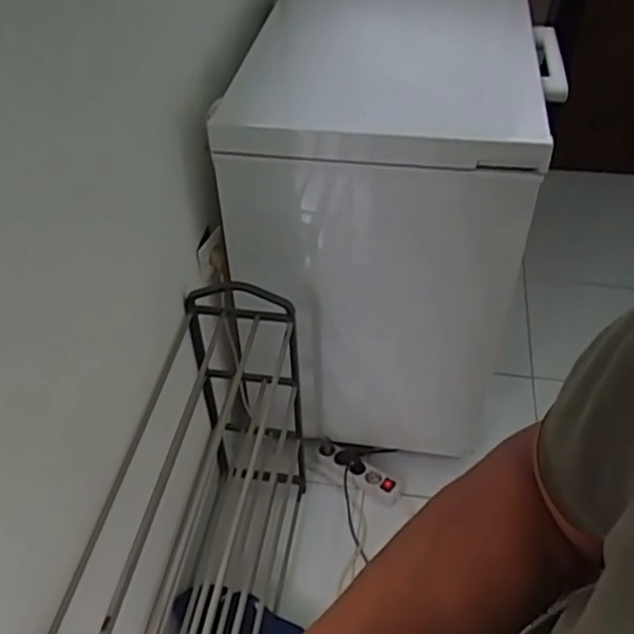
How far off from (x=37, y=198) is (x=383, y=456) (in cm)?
97.4

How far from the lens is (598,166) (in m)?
2.008

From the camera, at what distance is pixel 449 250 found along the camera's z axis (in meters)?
1.228

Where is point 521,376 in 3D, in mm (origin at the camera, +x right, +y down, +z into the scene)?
(521, 151, 1708)

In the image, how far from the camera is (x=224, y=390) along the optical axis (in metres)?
1.338

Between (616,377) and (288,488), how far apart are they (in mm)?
1288

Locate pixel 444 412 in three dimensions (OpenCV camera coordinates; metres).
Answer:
(0.314, 0.235, 1.643)

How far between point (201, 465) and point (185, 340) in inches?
12.35

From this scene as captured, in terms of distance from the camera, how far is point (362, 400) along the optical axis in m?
1.543

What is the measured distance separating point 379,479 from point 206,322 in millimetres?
592

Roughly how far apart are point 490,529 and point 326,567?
1152mm

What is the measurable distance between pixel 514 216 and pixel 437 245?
147mm

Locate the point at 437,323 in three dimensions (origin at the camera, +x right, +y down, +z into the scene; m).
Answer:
(0.258, 0.014, 1.427)

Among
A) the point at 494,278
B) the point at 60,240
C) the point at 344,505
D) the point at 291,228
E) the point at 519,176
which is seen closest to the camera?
the point at 60,240

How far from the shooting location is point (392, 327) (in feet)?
4.579

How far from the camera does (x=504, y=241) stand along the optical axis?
1.205 m

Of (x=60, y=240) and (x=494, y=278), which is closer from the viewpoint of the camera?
(x=60, y=240)

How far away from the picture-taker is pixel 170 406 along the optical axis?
1.260m

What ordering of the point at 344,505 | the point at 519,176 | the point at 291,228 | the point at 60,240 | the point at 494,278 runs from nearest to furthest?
the point at 60,240 → the point at 519,176 → the point at 291,228 → the point at 494,278 → the point at 344,505

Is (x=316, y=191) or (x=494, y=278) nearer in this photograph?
(x=316, y=191)

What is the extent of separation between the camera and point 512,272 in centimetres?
131.2

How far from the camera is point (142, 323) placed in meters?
1.022

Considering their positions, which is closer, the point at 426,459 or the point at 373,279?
the point at 373,279
